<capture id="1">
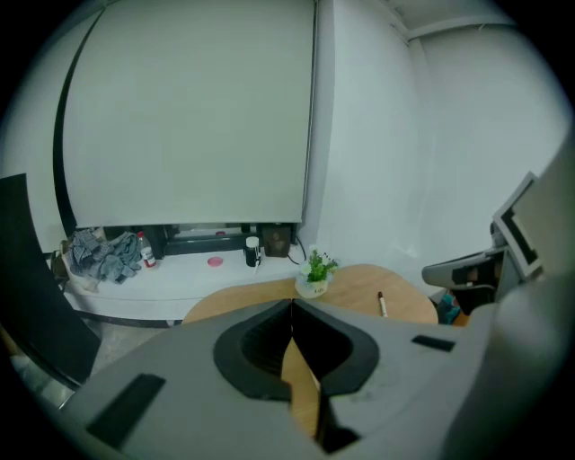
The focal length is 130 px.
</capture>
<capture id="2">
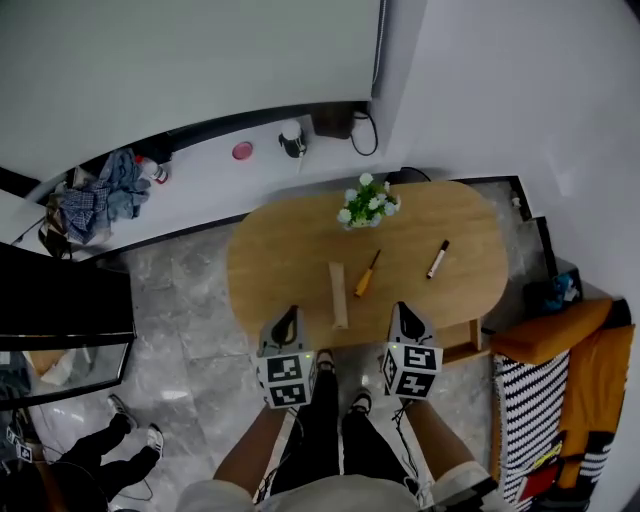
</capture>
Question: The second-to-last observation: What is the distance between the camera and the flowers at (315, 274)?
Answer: 41.8 cm.

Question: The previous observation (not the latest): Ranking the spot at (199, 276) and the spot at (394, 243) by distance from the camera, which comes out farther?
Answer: The spot at (394, 243).

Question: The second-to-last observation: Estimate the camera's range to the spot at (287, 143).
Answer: 60.2 cm.

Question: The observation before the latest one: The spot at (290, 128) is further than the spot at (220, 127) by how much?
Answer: 9.0 cm.

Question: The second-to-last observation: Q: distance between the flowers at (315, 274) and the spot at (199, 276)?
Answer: 57.2 cm.

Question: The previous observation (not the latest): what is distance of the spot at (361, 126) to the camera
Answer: 54.8 cm.

